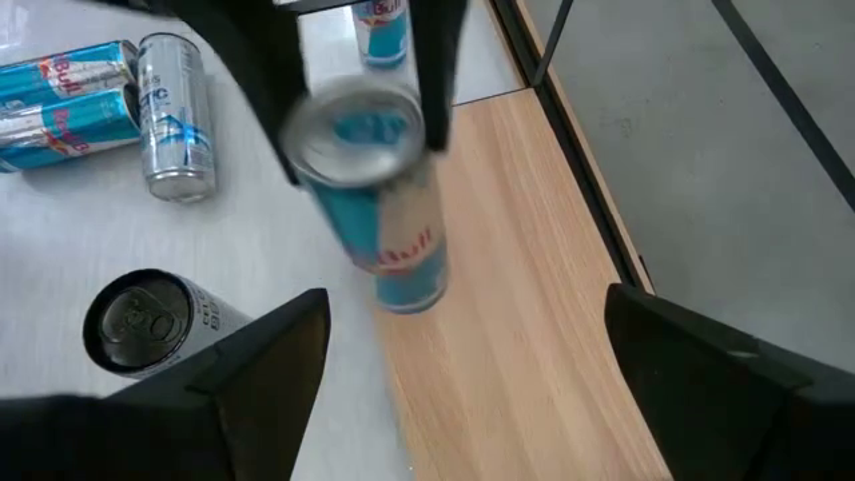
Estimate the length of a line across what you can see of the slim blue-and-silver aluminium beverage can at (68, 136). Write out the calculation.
True size ≈ 4.9 cm
Edge pixels: (62, 102), (73, 157)
Size in pixels = √((73 − 62)² + (157 − 102)²) = 56 px
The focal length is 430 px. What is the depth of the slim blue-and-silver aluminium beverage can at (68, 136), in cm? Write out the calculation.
Distance = focal length × true size ÷ size in pixels = 430 × 4.9 ÷ 56 = 37.6 cm
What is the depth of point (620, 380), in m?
0.317
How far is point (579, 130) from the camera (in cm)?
42.9
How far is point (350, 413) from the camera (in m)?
0.354
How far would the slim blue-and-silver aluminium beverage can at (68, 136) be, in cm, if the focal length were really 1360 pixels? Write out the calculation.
Distance = focal length × true size ÷ size in pixels = 1360 × 4.9 ÷ 56 = 119.0 cm
